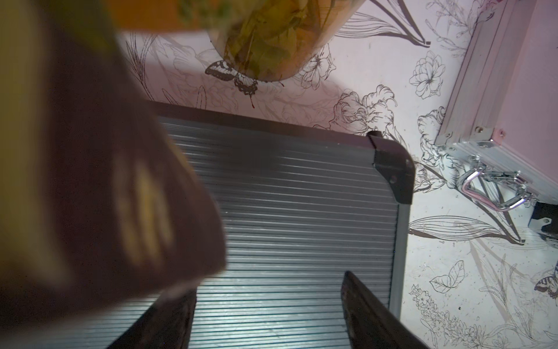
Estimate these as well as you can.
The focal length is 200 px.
Q: From where the camera stands, is the small silver case located at x=498, y=90 or the spot at pixel x=460, y=196 closer?
A: The small silver case located at x=498, y=90.
Q: what is distance of the spot at pixel x=440, y=116 to the camera
No need to be exact.
A: Approximately 29 cm.
Q: Tell me how far into the scene the spot at pixel x=239, y=189 sits, measured from the camera. No need to be exact.
A: About 14 cm from the camera.
Q: What is the depth value of the spot at pixel x=129, y=60? No need to be exact.
A: Estimated at 21 cm.
Q: how far away is the spot at pixel x=332, y=118 from the camera in this shot
No need to be exact.
A: The depth is 25 cm.
Q: What's the camera's distance to the spot at pixel x=157, y=336? No need to be exact.
A: 6 cm, roughly.
